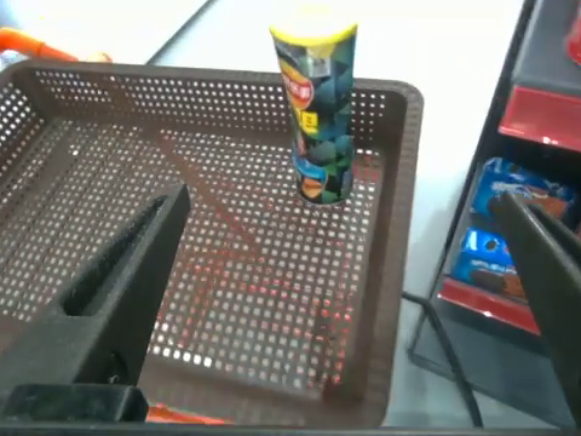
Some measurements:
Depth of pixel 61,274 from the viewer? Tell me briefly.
44.5 cm from the camera.

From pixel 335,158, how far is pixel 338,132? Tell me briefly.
Around 3.4 cm.

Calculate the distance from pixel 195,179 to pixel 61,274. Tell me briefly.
18.1 cm

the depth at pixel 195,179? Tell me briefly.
Somewhere near 49.3 cm.

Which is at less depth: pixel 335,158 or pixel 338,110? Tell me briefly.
Pixel 338,110 is nearer the lens.

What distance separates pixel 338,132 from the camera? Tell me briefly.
Estimated at 34.6 cm.

